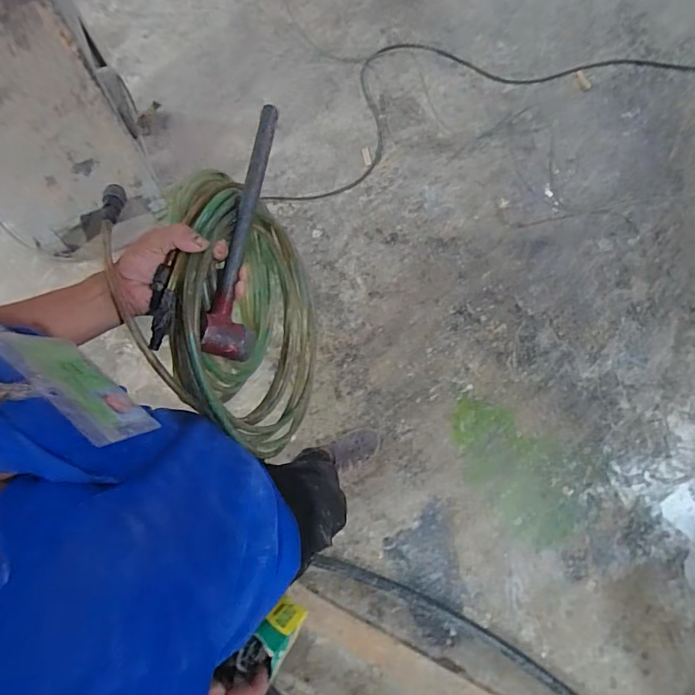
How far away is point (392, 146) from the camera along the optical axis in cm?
174.5

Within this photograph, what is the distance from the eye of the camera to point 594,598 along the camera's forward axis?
1.33 meters

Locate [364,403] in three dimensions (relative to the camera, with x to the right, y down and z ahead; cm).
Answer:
(5.6, 18.6, 149.4)

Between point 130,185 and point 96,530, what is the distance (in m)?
1.66

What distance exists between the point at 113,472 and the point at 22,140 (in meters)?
1.55

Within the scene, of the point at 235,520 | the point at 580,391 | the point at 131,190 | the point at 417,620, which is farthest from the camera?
the point at 131,190

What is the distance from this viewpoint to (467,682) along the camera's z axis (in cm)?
119.9

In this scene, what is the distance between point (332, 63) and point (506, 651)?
2205mm

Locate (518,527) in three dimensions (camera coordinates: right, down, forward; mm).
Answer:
(521, 548, 1381)

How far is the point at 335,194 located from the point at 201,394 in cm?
137.5

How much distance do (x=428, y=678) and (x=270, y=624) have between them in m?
0.77

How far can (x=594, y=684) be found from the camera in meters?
1.28

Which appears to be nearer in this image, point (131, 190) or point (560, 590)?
point (560, 590)

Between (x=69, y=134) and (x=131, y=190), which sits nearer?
(x=69, y=134)

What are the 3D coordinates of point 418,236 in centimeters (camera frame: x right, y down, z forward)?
(25.9, -40.3, 164.5)

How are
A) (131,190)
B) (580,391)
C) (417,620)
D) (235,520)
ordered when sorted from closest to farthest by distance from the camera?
(235,520)
(417,620)
(580,391)
(131,190)

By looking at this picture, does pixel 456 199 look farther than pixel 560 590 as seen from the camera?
Yes

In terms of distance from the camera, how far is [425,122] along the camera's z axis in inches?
69.37

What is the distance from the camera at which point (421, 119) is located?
1.76 meters

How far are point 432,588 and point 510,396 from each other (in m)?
0.64

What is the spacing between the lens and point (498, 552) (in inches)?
53.53

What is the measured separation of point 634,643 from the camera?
4.277 ft

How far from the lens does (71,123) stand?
1411 millimetres
